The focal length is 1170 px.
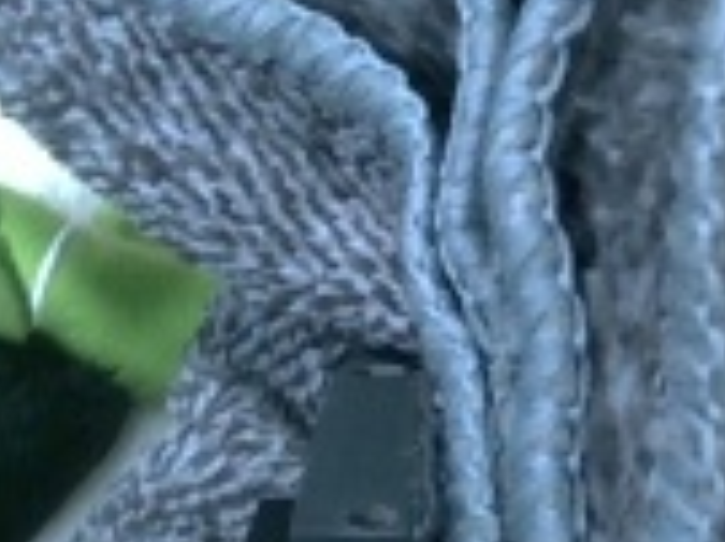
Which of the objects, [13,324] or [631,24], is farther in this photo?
[13,324]

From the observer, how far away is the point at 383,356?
9.4 cm

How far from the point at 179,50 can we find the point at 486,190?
2.8 cm

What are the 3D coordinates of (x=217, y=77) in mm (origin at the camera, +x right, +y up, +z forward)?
(-11, 15, 95)

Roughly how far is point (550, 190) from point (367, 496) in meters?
0.02

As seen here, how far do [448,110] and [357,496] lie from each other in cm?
3.3

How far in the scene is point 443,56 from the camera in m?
0.09

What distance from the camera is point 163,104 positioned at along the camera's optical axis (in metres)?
0.10

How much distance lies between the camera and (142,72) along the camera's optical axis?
0.10 m

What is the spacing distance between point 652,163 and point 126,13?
1.70 inches

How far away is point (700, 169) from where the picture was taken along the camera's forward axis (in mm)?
74

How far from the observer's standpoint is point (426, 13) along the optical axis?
3.61 inches

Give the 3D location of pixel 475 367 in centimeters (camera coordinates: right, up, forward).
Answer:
(0.8, -0.7, 8.3)

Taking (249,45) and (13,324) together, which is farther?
(13,324)

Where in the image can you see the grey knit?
(604, 265)

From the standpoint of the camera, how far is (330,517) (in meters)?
0.07

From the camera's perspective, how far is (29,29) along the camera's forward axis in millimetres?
97
